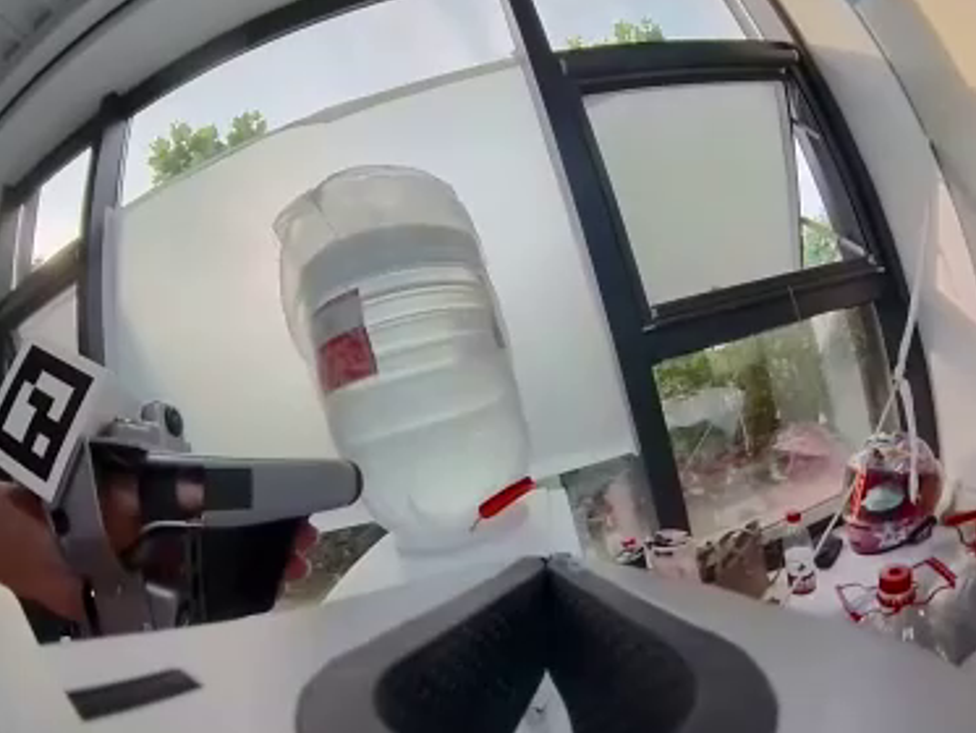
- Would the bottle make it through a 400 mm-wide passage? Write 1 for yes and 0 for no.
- 1
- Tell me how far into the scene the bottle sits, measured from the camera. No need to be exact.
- Approx. 404 mm
